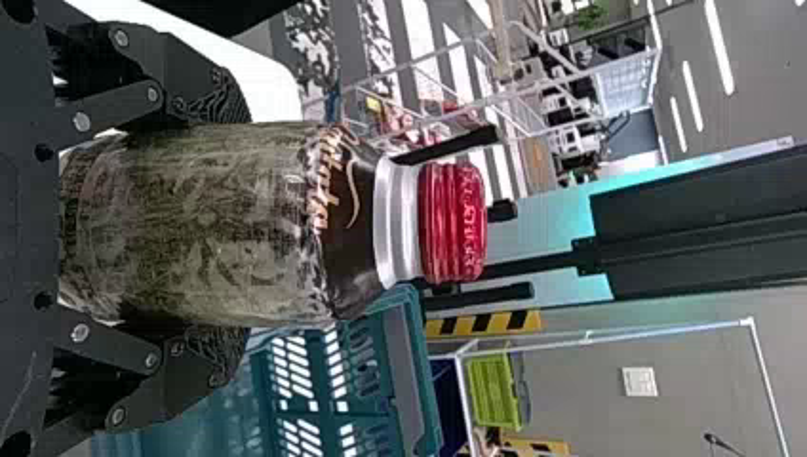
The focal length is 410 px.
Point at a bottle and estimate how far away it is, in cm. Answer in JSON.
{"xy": [250, 223], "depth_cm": 11.7}
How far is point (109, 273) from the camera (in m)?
0.133
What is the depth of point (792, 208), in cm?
99.5
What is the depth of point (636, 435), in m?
1.823
